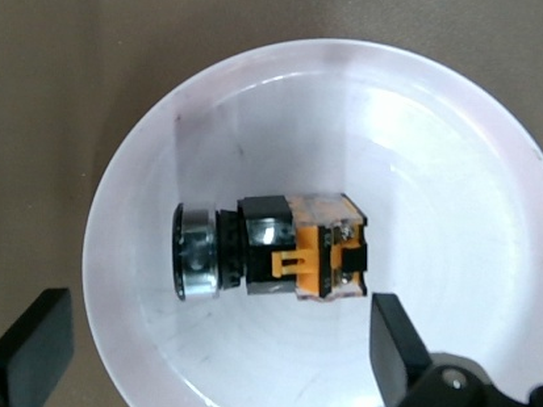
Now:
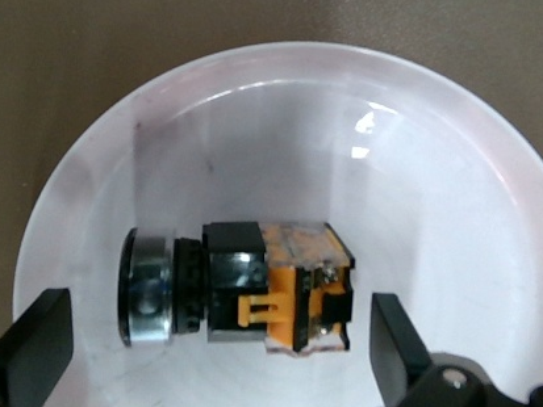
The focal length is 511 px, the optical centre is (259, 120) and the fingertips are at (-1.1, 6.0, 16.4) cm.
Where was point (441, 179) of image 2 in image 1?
[440, 150]
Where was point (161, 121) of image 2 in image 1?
[197, 113]
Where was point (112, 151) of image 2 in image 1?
[158, 141]
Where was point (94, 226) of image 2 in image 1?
[145, 204]
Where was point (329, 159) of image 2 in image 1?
[343, 138]
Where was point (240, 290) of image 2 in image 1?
[272, 247]
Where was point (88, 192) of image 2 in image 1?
[139, 176]
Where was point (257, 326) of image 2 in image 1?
[288, 277]
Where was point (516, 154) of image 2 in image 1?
[503, 126]
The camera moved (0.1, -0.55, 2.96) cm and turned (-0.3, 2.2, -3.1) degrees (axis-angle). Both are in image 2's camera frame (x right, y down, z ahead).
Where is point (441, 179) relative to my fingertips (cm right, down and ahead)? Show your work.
Same point in image 1: (440, 150)
Lens distortion: small
Corrected for the turn = (440, 150) rotated by (0.3, -2.2, 3.1) degrees = (416, 156)
Shift in x = 416 - 441 = -25 px
Pixels from centre = 416 - 259 = 157 px
Depth = (focal length * move right - pixels from centre * move ahead) / shift = (511 * 0.1 - 157 * 2.96) / (-25) = (51.1 - 464.72) / (-25) = -413.62 / (-25) = 16.5 cm
Right of the camera = (x - centre x) * depth / focal length = (441 - 259) * 16.5 / 511 = 5.9 cm
Down from the camera = (y - centre y) * depth / focal length = (179 - 120) * 16.5 / 511 = 1.9 cm
From the fingertips = (right, down, depth) - fingertips = (5.9, 1.9, 16.5) - (-1.1, 6.0, 16.4) = (7.0, -4.1, 0.1) cm
Between the fingers? no
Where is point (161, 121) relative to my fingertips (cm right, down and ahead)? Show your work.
Same point in image 1: (197, 113)
Lens distortion: small
Corrected for the turn = (197, 113) rotated by (0.3, -2.2, 3.1) degrees = (178, 106)
Shift in x = 178 - 161 = 17 px
Pixels from centre = 178 - 259 = -81 px
Depth = (focal length * move right - pixels from centre * move ahead) / shift = (511 * 0.1 - (-81) * 2.96) / 17 = (51.1 - (-239.76)) / 17 = 290.86 / 17 = 17.1 cm
Right of the camera = (x - centre x) * depth / focal length = (161 - 259) * 17.1 / 511 = -3.3 cm
Down from the camera = (y - centre y) * depth / focal length = (121 - 120) * 17.1 / 511 = 0.0 cm
From the fingertips = (right, down, depth) - fingertips = (-3.3, 0.0, 17.1) - (-1.1, 6.0, 16.4) = (-2.2, -6.0, 0.7) cm
Between the fingers? no
